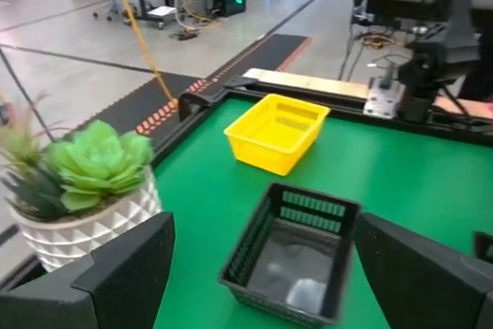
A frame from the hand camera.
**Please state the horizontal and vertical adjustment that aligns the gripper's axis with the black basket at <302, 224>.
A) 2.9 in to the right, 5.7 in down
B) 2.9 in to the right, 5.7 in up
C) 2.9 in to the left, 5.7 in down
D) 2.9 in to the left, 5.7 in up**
A

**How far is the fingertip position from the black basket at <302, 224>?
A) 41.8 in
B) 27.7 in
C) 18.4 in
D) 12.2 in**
D

